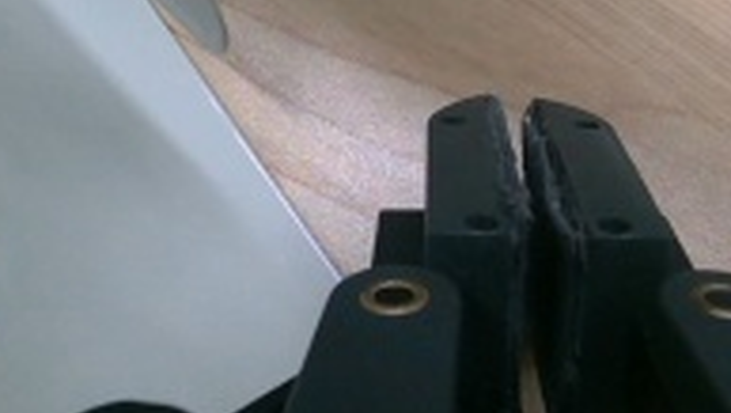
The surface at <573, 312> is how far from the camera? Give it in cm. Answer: Looks like 7.4 cm.
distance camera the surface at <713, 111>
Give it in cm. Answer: Its depth is about 12.0 cm.
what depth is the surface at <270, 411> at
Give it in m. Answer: 0.069 m from the camera.
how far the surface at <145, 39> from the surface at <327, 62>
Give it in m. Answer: ~0.028 m
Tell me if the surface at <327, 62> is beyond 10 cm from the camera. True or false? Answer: True.
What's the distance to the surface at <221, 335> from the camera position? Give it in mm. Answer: Looks like 107 mm.
